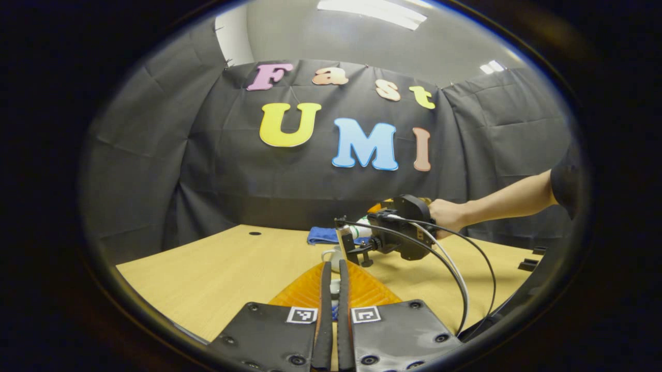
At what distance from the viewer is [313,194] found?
867 millimetres

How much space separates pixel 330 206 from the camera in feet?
2.87

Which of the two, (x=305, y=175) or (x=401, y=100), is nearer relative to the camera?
(x=305, y=175)

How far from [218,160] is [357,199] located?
83.6cm

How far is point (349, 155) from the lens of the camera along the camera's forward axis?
90.3 cm

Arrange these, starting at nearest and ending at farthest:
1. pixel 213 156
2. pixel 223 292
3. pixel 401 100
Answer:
pixel 223 292, pixel 213 156, pixel 401 100

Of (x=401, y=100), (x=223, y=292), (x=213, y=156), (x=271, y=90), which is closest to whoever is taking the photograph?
(x=223, y=292)

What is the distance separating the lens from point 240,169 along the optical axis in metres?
0.81

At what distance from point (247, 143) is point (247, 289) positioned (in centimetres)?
83.8

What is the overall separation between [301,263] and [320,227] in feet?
1.41

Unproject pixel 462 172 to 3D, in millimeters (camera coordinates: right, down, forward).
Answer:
(969, -151, 940)

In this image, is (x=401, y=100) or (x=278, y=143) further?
(x=401, y=100)

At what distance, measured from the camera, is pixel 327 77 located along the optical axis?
994 mm

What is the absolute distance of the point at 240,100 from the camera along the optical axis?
0.84 meters

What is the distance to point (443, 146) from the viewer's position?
0.99 metres

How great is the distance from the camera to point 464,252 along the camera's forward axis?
0.45 meters

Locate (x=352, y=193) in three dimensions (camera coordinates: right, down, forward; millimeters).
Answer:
(113, 17, 889)

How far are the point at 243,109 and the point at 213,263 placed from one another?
1.01 meters

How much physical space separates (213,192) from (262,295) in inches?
30.85

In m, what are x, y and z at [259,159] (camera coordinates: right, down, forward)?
(-0.395, -0.196, 0.834)

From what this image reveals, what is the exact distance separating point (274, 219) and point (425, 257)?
0.76 m

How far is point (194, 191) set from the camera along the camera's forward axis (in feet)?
2.40

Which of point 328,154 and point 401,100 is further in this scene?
point 401,100
